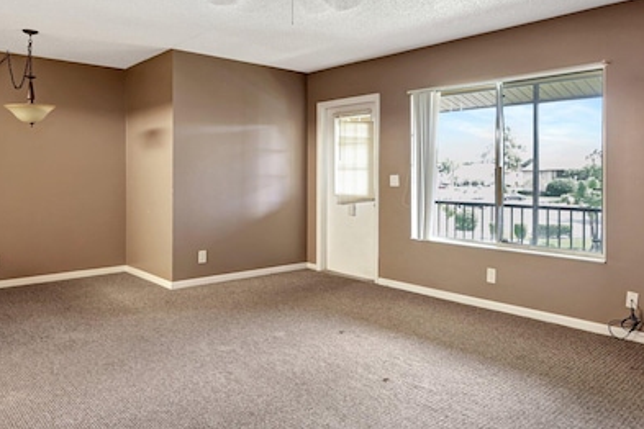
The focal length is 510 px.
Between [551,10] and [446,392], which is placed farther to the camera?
[551,10]

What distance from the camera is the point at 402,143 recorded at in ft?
17.2

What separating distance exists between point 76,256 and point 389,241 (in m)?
3.52

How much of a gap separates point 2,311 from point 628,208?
5113mm

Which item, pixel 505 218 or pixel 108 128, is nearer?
pixel 505 218

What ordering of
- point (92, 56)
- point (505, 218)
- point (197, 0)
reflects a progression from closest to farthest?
point (197, 0)
point (505, 218)
point (92, 56)

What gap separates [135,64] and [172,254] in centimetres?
234

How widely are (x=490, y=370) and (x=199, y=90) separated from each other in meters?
3.90

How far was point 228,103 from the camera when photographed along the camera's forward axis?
18.4ft

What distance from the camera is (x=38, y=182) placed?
5595 millimetres

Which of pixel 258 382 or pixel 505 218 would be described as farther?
pixel 505 218

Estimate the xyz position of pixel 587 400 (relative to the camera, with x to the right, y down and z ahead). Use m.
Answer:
(1.42, 0.99, 2.79)

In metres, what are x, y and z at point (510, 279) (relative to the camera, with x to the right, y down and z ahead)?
(1.60, 0.54, 4.38)

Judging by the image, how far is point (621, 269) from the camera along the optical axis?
372 centimetres

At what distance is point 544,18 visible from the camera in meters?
4.01

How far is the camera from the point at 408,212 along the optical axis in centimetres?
520

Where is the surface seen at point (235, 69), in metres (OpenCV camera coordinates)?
(-0.97, -1.63, 5.66)

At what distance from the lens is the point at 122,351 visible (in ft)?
11.7

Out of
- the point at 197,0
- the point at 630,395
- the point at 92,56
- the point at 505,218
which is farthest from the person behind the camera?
the point at 92,56

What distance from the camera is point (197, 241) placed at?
17.9 ft

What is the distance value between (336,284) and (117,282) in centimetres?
237

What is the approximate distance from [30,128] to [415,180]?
13.5ft

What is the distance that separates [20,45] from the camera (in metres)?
5.00
